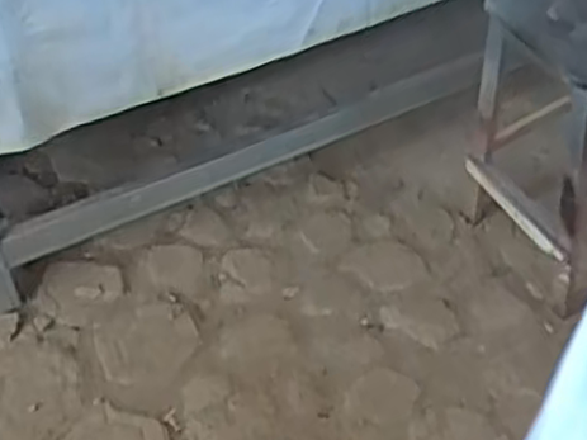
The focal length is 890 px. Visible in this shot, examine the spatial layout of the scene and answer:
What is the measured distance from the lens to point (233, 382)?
5.307 ft

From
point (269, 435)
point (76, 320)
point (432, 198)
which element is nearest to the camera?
point (269, 435)

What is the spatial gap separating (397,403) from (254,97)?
0.867 m

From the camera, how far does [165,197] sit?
1.719 meters

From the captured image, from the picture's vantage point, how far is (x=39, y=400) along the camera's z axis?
1.605 meters

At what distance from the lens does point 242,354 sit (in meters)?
1.659

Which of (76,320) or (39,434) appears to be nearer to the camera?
(39,434)

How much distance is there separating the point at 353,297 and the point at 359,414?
25.7 centimetres

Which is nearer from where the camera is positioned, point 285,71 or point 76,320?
point 76,320

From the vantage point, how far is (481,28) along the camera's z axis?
2.117 metres

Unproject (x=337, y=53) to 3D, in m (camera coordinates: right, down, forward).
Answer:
(0.109, -0.408, 2.179)

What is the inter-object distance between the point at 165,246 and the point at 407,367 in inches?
22.01

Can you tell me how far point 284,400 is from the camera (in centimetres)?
159.3

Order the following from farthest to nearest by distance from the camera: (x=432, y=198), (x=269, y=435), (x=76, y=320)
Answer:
(x=432, y=198) > (x=76, y=320) > (x=269, y=435)

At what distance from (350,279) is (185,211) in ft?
1.220

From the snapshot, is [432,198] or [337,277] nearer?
[337,277]

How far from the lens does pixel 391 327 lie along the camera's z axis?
1.697m

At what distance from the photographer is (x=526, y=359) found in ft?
5.328

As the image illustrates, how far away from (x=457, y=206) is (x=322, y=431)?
0.647 m

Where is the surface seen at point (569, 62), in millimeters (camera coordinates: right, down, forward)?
(430, -244, 1375)

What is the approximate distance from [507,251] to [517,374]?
319 millimetres

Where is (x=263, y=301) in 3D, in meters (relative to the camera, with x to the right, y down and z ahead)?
(-0.059, 0.157, 1.737)

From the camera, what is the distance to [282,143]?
187.0cm
